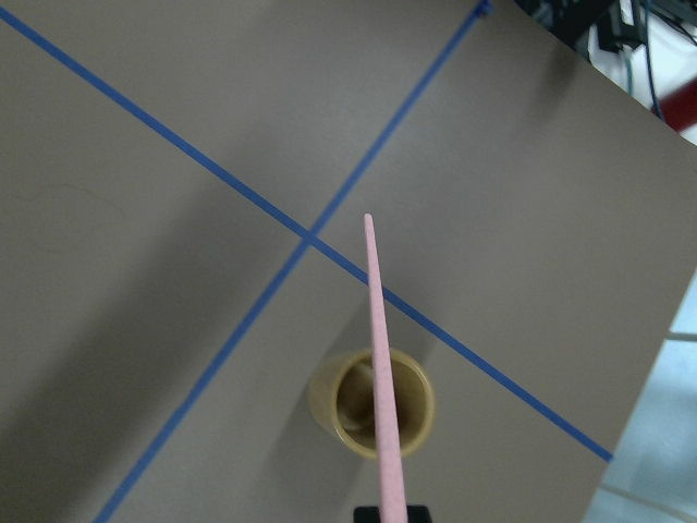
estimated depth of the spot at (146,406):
46.1 centimeters
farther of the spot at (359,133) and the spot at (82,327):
the spot at (359,133)
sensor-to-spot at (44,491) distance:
43.2 centimeters
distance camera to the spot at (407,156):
56.2 centimeters
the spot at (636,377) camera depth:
57.1 centimeters
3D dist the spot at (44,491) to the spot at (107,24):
45.1 centimeters
